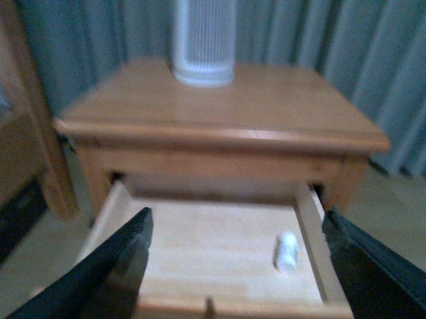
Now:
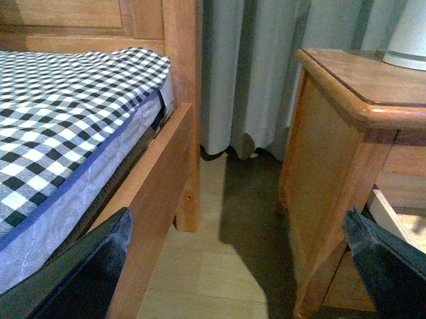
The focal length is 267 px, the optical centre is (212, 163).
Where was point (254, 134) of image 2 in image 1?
hidden
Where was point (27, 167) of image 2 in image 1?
out of view
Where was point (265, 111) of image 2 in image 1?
hidden
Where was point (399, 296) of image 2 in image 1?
on the gripper
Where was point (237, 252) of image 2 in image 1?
hidden
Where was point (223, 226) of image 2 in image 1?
hidden
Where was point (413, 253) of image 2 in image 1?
on the gripper
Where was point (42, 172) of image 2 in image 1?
out of view
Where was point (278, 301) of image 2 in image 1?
out of view
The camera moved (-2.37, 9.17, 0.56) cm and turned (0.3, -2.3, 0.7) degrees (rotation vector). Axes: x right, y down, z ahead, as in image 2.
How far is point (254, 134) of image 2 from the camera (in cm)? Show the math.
Same point in image 1: hidden, so can't triangulate
Depth ≈ 106.5 cm
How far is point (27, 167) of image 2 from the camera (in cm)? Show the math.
Same point in image 1: out of view, so can't triangulate
Depth ≈ 18.6 cm
